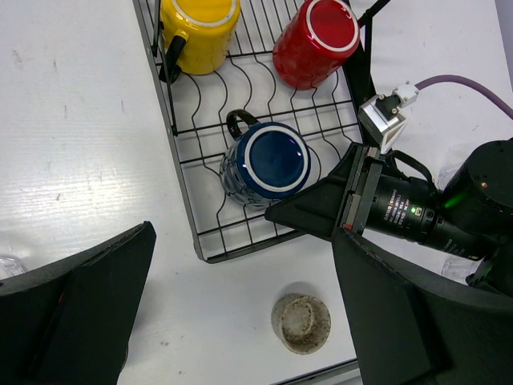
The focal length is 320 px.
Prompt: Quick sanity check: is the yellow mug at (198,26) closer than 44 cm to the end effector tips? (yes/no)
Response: yes

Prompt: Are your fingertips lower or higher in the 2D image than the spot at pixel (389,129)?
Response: In the 2D image, the fingertips appear lower than the spot at pixel (389,129).

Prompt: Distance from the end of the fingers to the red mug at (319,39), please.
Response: The Euclidean distance from the gripper fingertips to the red mug at (319,39) is 30.0 cm.

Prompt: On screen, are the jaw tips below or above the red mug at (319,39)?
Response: In the 2D image, the jaw tips are below the red mug at (319,39).

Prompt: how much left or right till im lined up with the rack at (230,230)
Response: Compared with the fingertips, the rack sits off to the side by 2.9 cm to the left.

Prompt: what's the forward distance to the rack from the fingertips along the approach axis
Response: For the fingertips to be even with the rack, the arm must advance 14.5 cm.

